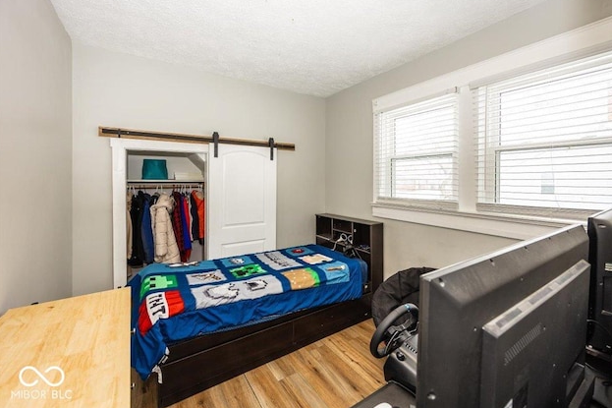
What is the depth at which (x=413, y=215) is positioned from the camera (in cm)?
275

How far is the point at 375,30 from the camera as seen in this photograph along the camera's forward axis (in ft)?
7.22

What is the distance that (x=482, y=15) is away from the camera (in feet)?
6.51

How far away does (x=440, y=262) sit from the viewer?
8.35 ft

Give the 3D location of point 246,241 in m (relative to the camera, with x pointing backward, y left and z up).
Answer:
(-3.36, 0.72, -0.45)

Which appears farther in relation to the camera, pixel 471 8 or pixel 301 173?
pixel 301 173

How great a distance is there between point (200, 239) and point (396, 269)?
2275 mm

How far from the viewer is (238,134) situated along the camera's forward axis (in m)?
3.27

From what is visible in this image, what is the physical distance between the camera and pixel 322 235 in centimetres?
387

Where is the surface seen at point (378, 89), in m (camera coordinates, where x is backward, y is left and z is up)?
(-3.09, -0.81, 1.27)

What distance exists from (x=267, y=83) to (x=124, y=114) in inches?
61.4

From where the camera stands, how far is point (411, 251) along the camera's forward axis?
110 inches

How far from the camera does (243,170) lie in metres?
3.30

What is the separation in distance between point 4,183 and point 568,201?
10.2 ft

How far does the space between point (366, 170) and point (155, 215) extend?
2420mm

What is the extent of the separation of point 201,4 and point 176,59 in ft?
3.42

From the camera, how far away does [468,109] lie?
2260 millimetres

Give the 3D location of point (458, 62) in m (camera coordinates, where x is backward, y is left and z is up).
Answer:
(-2.33, -1.29, 1.20)

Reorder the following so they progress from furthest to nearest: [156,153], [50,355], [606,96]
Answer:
[156,153] → [606,96] → [50,355]

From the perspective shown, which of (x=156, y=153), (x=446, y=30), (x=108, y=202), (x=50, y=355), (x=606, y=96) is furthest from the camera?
(x=156, y=153)

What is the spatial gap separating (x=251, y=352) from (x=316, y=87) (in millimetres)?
2995

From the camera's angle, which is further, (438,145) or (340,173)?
(340,173)

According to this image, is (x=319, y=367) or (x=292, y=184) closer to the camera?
(x=319, y=367)
